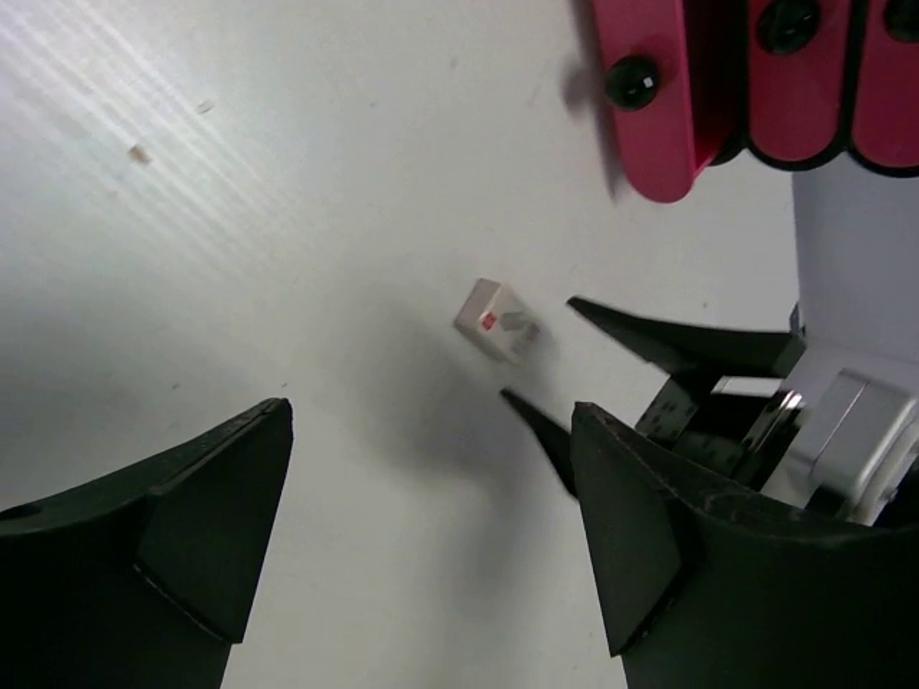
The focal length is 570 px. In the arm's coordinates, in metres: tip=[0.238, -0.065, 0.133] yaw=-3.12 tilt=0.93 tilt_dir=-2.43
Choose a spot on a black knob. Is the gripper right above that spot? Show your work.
Black knob: pixel (783, 36)
Spot straight below the gripper: (222, 318)
Error right in the image ≈ 0.278 m
Error up in the image ≈ 0.123 m
Image right, in the arm's axes = (cos(yaw), sin(yaw)) = (cos(-3.12), sin(-3.12)) = (-1.000, -0.022)
Image up, in the arm's axes = (-sin(yaw), cos(yaw)) = (0.022, -1.000)
Move = error right × image right + error up × image up = 0.278 × (-1.000, -0.022) + 0.123 × (0.022, -1.000) = (-0.275, -0.129) m
New position = tip + move = (0.238, -0.065) + (-0.275, -0.129) = (-0.037, -0.194) m
Distance to move = √((-0.275)² + (-0.129)²) = 0.304 m
Lined up (within 0.02 m)? 0.304 ≥ 0.02, so no
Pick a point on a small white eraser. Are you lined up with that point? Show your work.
Small white eraser: pixel (496, 322)
Spot straight below the gripper: (222, 318)
Error right in the image ≈ 0.149 m
Error up in the image ≈ -0.029 m
Image right, in the arm's axes = (cos(yaw), sin(yaw)) = (cos(-3.12), sin(-3.12)) = (-1.000, -0.022)
Image up, in the arm's axes = (-sin(yaw), cos(yaw)) = (0.022, -1.000)
Move = error right × image right + error up × image up = 0.149 × (-1.000, -0.022) + (-0.029) × (0.022, -1.000) = (-0.150, 0.026) m
New position = tip + move = (0.238, -0.065) + (-0.150, 0.026) = (0.088, -0.039) m
Distance to move = √((-0.150)² + 0.026²) = 0.152 m
Lined up (within 0.02 m)? 0.152 ≥ 0.02, so no
